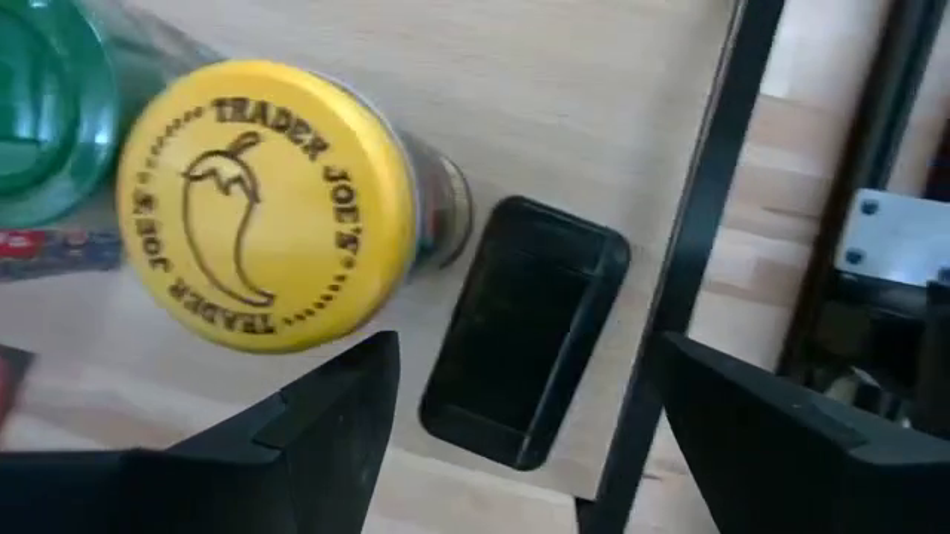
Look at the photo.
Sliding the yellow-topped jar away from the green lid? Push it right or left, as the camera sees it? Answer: Right.
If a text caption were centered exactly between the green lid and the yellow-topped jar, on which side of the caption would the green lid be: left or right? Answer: Left.
